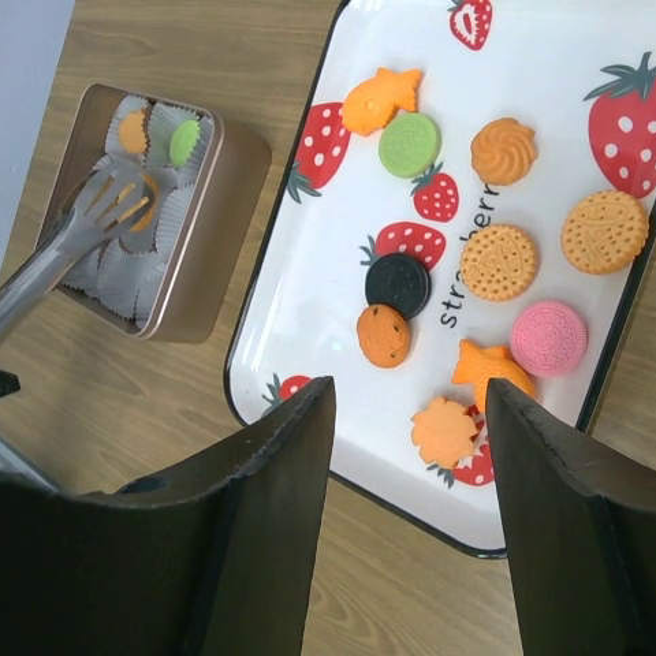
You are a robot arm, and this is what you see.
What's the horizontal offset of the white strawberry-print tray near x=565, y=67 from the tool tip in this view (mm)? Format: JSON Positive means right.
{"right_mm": 96}
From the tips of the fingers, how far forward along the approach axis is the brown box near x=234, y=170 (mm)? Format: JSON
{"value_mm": 268}
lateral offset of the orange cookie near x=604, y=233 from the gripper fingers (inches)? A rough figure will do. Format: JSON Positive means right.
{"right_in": 4}
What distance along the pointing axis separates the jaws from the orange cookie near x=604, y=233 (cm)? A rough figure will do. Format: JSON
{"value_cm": 14}
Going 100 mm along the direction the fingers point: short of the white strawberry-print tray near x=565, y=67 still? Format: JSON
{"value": true}
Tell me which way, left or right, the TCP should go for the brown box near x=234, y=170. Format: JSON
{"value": "left"}
